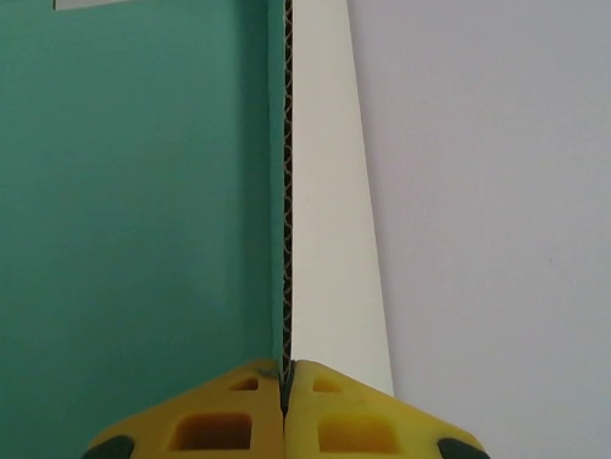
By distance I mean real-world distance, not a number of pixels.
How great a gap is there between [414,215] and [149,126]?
1.357 feet

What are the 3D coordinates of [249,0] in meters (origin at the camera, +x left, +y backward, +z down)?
(0.017, -0.144, -0.071)

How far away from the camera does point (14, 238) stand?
0.151 metres

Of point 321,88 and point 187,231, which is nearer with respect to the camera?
point 187,231

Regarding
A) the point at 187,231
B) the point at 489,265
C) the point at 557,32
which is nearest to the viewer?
the point at 187,231

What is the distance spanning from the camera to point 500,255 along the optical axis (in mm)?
480

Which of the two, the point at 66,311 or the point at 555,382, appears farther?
the point at 555,382

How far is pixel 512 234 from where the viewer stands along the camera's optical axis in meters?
0.470

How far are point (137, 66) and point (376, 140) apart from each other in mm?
412

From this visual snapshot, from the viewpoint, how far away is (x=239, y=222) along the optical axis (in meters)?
0.141

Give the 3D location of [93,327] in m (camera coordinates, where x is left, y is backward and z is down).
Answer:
(0.067, -0.147, 0.031)

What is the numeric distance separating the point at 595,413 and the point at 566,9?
14.48 inches

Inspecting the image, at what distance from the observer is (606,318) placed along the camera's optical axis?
1.435 ft

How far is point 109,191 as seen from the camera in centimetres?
14.7

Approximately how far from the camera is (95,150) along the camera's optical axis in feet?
0.487

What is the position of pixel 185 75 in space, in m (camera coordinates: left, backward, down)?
(0.038, -0.146, -0.049)

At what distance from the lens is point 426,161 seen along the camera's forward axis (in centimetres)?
50.7

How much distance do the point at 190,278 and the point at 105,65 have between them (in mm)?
75

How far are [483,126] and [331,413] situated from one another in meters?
0.449

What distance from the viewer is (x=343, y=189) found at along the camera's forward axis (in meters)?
0.482

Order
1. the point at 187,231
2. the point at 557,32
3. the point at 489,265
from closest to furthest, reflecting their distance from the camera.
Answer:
1. the point at 187,231
2. the point at 557,32
3. the point at 489,265

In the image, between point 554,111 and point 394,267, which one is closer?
point 554,111

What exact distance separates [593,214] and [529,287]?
0.089 meters
